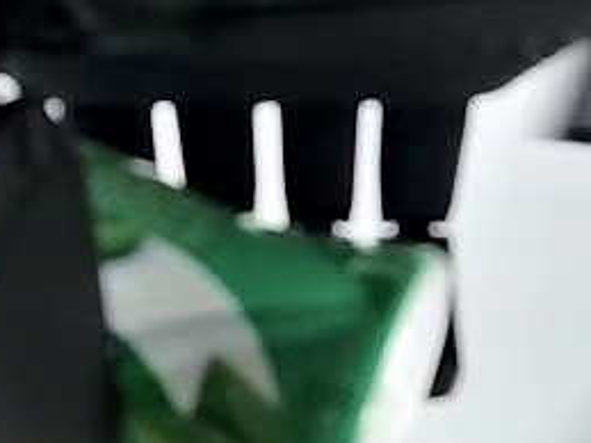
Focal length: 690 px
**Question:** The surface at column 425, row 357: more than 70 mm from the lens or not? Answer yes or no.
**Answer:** Yes.

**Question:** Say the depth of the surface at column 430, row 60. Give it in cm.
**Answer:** Somewhere near 6.2 cm.

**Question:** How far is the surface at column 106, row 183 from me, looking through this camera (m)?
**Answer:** The camera is 0.097 m from the surface at column 106, row 183.

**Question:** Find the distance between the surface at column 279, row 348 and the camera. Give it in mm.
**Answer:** Roughly 88 mm.

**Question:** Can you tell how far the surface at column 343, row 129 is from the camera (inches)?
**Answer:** 4.5 in, roughly.

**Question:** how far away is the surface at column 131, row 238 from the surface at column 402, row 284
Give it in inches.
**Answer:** I'd say 1.4 in.

